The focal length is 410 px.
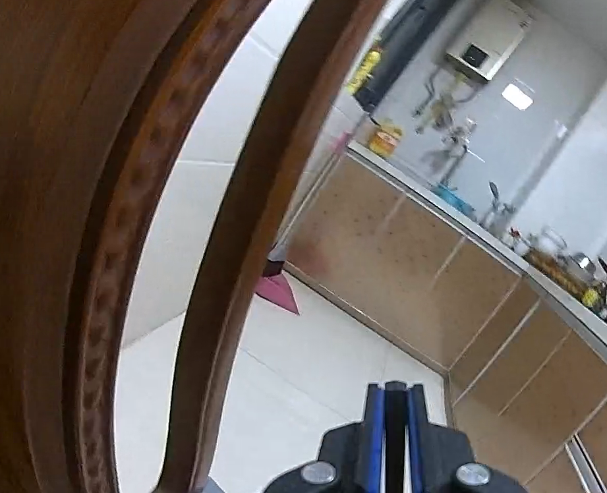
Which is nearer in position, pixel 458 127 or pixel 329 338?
pixel 329 338

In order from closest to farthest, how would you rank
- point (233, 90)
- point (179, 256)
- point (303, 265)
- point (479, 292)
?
point (233, 90)
point (179, 256)
point (479, 292)
point (303, 265)

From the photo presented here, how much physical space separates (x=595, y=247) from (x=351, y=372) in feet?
5.07

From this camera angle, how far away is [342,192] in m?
2.09

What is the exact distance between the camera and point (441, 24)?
2.25 metres

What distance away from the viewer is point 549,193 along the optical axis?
1922 millimetres

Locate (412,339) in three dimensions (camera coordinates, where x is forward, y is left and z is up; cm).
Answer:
(207.6, -57.7, -49.9)

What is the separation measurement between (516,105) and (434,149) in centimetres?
60.6

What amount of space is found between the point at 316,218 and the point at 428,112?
100.5 cm

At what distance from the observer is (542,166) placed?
2.08 meters

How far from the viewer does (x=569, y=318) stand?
1160mm

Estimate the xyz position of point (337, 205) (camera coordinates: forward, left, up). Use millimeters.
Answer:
(2106, -175, 215)

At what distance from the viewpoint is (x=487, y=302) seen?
6.296 feet

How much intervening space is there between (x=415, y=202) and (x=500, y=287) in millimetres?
624

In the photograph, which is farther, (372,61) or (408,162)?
(408,162)

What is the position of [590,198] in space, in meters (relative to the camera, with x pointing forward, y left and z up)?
(1.840, -1.565, 0.315)

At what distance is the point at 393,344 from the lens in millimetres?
2109

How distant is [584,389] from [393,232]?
4.274ft

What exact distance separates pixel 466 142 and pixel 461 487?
2.53 metres

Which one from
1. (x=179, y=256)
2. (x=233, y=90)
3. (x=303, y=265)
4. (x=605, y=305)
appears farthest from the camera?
(x=303, y=265)

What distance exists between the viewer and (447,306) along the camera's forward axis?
1.99 meters

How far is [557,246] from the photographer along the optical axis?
177.8cm

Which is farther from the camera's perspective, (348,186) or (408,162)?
(408,162)
